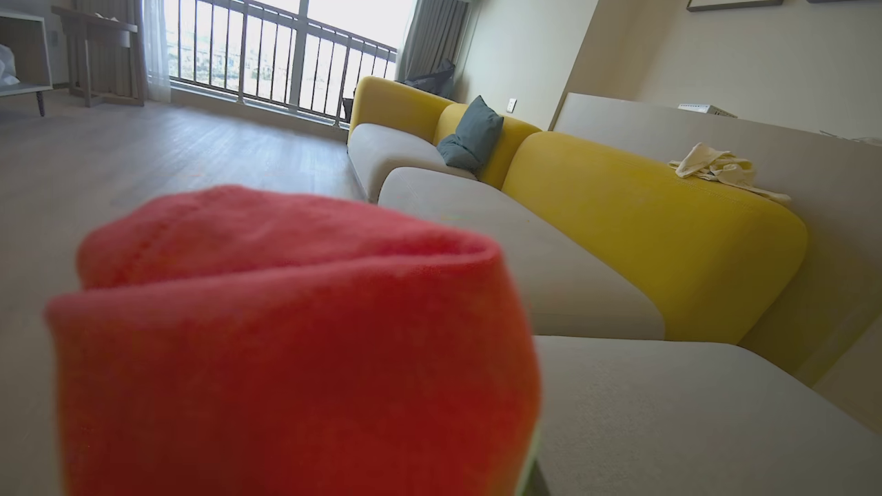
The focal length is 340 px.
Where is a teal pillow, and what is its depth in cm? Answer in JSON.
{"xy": [479, 129], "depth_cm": 170.9}
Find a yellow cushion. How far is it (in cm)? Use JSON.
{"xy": [703, 243], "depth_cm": 81.1}
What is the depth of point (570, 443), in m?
0.351
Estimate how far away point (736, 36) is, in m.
1.309
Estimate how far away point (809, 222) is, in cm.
81.4
